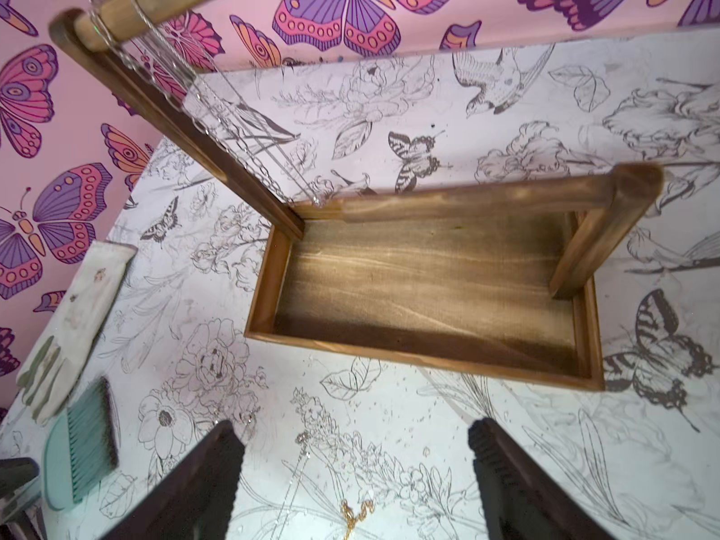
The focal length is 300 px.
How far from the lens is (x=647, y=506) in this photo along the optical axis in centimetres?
20.3

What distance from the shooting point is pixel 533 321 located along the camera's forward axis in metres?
0.26

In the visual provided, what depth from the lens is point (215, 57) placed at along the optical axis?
1.964 feet

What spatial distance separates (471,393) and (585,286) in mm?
115

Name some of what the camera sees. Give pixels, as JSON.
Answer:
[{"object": "jewelry display stand", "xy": [425, 357]}]

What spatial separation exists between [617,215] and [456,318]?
0.16 m

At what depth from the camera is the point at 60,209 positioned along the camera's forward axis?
53.7cm

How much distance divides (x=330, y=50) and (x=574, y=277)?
47.9 cm

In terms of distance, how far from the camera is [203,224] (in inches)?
17.82

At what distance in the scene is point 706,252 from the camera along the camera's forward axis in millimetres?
234

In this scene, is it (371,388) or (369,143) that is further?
(369,143)

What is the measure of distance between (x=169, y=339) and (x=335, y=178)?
0.974 ft

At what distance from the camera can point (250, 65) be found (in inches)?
22.98

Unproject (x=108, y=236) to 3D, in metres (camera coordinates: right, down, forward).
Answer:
(-0.455, -0.056, 0.536)

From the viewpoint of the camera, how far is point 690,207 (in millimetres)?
247

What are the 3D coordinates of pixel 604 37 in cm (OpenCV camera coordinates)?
(26.3, -23.4, 32.9)

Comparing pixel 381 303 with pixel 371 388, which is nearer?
pixel 371 388

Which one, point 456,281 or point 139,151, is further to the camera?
point 139,151
